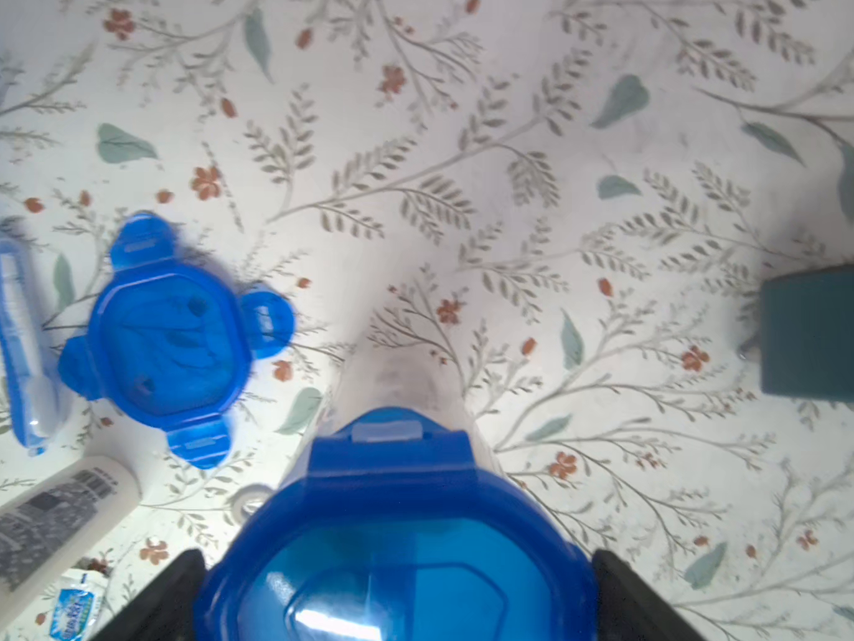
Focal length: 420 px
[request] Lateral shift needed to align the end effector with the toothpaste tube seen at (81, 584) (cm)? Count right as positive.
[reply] -19.0
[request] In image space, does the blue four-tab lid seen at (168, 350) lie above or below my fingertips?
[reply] above
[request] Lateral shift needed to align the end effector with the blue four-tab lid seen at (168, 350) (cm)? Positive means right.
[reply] -12.9
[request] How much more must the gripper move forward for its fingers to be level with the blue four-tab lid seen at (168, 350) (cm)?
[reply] 14.0
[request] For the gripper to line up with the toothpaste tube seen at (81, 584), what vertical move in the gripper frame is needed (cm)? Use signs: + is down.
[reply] 14.5
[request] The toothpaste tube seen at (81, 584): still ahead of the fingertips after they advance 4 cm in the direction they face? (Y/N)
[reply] Y
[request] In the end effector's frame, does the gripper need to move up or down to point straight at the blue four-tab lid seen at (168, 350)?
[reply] down
